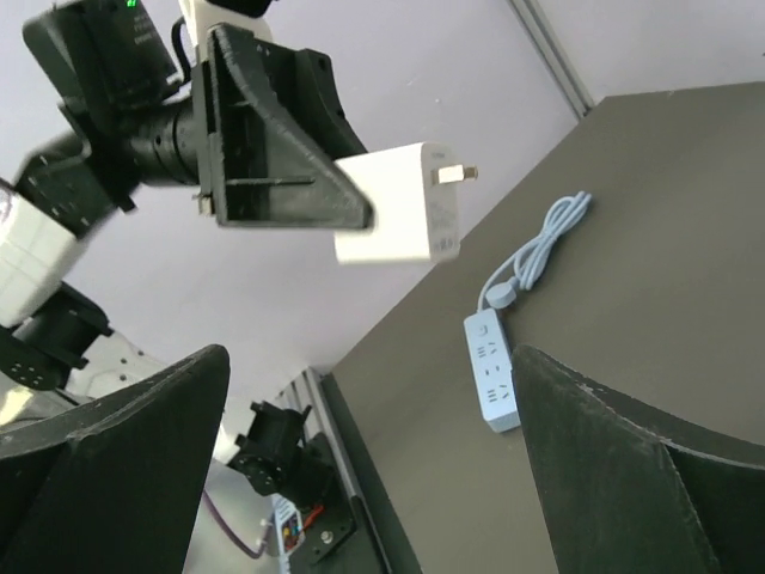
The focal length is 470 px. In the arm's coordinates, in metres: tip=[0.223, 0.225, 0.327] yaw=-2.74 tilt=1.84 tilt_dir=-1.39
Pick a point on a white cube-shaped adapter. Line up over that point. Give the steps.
White cube-shaped adapter: pixel (408, 184)
Spot straight below the gripper: below the picture
Gap right in the picture ~ 0.030 m
Gap up in the picture ~ 0.082 m
Picture right, in the arm's axes = (cos(yaw), sin(yaw)) = (cos(-2.74), sin(-2.74)) = (-0.920, -0.391)
Picture up, in the arm's axes = (-sin(yaw), cos(yaw)) = (0.391, -0.920)
Move = gap right * picture right + gap up * picture up = 0.030 * (-0.920, -0.391) + 0.082 * (0.391, -0.920) = (0.004, -0.087) m
New position = tip + move = (0.223, 0.225) + (0.004, -0.087) = (0.227, 0.138) m
Distance to move = sqrt(0.004**2 + (-0.087)**2) = 0.087 m
Lined up already (within 0.02 m)? 0.087 >= 0.02, so no
